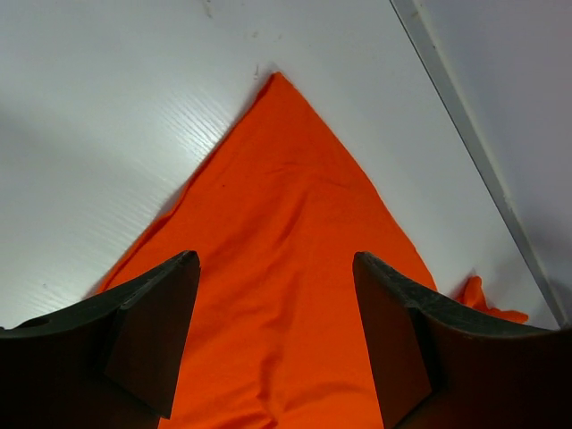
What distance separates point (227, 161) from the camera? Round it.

About 26 cm.

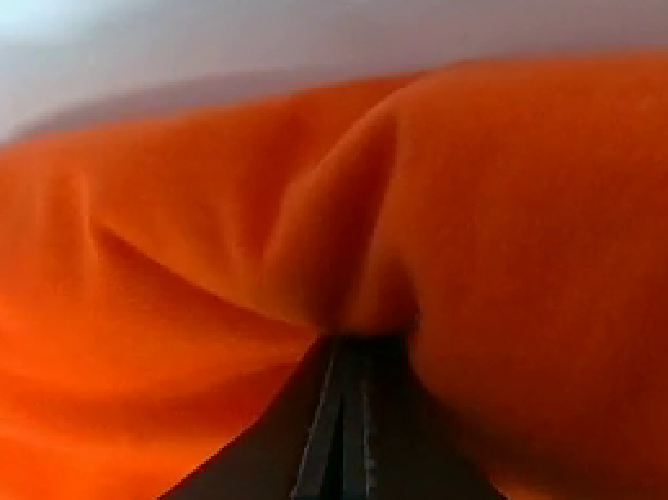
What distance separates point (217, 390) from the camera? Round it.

About 16 cm.

